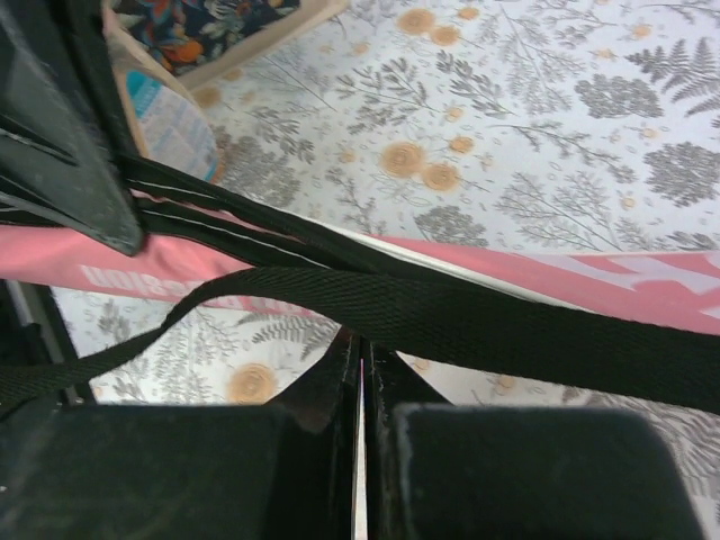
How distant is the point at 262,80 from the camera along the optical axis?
1.568 ft

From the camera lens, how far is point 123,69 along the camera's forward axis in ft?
1.01

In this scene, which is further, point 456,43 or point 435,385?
point 456,43

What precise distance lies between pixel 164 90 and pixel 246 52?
0.18 meters

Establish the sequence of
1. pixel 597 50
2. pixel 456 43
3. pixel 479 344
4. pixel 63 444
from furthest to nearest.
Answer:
pixel 456 43, pixel 597 50, pixel 479 344, pixel 63 444

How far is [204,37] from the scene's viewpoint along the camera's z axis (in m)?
0.43

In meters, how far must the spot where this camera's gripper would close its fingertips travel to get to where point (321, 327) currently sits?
0.21

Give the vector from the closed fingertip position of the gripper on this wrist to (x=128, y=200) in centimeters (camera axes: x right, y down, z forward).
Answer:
(-8.1, -4.5, 0.4)

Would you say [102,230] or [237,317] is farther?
[237,317]

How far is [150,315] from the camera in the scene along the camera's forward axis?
0.39 metres

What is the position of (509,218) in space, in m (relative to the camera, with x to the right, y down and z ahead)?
(0.119, -0.046, 0.362)

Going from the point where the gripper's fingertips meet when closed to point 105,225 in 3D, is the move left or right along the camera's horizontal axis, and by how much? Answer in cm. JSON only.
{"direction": "left", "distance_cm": 9.2}

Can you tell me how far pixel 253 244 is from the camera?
5.64 inches

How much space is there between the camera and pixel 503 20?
0.45 m

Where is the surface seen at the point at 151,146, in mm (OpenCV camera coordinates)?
(-172, -104, 354)

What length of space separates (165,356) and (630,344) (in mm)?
352

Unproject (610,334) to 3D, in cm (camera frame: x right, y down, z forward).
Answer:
(6.1, 1.5, 10.9)

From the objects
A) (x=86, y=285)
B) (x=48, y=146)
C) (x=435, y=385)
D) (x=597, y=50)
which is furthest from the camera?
(x=597, y=50)

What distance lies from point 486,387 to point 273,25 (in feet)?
1.43

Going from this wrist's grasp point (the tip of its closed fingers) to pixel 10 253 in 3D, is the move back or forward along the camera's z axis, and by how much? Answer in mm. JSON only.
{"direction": "forward", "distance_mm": 29}

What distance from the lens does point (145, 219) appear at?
0.16 metres

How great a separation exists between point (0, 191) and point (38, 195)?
1.1 cm

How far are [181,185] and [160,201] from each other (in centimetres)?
1.4

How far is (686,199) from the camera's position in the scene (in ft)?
1.12

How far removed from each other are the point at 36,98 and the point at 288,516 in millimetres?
165

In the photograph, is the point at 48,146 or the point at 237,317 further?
the point at 237,317

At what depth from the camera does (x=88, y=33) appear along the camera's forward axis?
0.16 metres
